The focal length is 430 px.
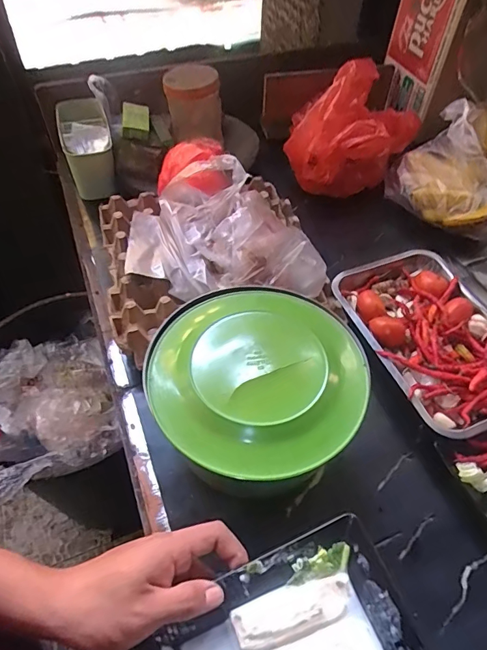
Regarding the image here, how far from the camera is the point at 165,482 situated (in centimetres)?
52.6

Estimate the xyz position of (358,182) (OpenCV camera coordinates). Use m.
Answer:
(0.229, -0.285, 0.866)

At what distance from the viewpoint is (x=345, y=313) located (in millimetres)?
639

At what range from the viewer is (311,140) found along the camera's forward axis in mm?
810

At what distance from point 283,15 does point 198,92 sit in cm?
87.5

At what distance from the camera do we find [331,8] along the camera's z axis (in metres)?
1.182

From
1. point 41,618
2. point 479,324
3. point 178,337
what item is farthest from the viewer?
point 479,324

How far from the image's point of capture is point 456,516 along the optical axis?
0.506 meters

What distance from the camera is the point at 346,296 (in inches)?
26.92

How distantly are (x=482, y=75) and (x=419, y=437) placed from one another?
790 millimetres

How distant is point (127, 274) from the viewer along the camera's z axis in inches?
25.07

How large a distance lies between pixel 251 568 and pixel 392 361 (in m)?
0.352

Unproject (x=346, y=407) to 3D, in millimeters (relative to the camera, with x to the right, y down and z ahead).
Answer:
(101, 81, 427)

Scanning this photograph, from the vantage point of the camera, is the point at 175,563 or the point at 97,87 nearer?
the point at 175,563

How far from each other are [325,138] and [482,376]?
1.661ft

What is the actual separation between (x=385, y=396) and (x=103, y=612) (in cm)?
40.2

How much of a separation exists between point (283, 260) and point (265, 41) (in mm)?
1373

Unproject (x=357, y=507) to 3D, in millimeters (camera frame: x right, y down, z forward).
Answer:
(134, 214, 512)

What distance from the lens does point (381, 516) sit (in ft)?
1.668

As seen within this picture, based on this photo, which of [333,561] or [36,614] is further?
[333,561]

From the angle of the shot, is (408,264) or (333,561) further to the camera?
(408,264)

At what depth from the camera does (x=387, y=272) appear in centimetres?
71.8

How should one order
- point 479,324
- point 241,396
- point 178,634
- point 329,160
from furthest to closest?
1. point 329,160
2. point 479,324
3. point 241,396
4. point 178,634
